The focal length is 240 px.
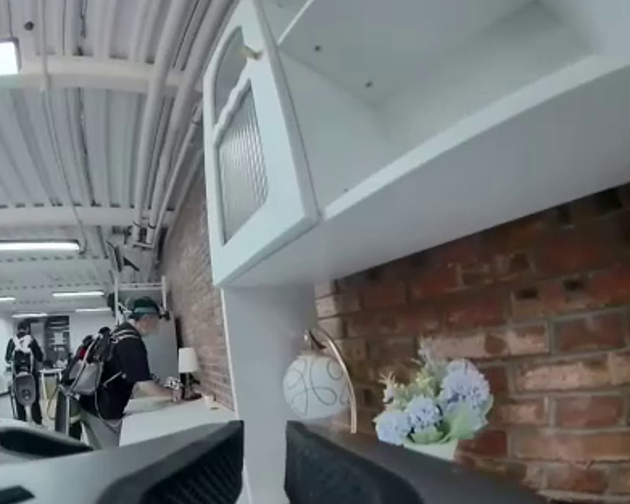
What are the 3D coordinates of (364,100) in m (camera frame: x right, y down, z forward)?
(0.107, -0.305, 0.477)

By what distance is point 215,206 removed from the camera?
459mm

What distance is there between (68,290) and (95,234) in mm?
1602

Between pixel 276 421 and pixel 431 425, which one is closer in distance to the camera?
pixel 431 425

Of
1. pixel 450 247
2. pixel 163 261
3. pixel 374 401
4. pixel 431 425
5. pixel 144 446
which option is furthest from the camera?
pixel 163 261

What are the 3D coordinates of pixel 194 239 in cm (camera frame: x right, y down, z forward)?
(-96.0, -13.1, 182.2)

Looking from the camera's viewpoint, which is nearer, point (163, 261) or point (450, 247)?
point (450, 247)

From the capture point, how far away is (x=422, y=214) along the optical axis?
0.273 metres

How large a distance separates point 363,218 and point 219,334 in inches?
52.11

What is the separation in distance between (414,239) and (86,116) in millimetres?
2430

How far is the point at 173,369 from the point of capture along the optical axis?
6.422 feet

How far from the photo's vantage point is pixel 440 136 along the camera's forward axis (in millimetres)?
169

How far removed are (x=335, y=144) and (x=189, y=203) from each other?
6.620 feet

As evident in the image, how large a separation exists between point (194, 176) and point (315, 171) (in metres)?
2.020

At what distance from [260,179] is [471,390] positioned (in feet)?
1.262

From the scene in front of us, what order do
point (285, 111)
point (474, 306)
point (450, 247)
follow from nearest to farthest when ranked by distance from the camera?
point (285, 111), point (474, 306), point (450, 247)

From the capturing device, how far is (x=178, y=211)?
237.4cm

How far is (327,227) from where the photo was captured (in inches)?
10.59

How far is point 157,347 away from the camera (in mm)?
1946

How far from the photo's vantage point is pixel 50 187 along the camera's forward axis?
5.706 ft

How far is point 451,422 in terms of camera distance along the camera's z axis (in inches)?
9.29

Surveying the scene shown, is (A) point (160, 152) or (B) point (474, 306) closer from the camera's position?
(B) point (474, 306)

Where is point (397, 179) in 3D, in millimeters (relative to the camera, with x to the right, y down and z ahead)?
(66, -58, 198)
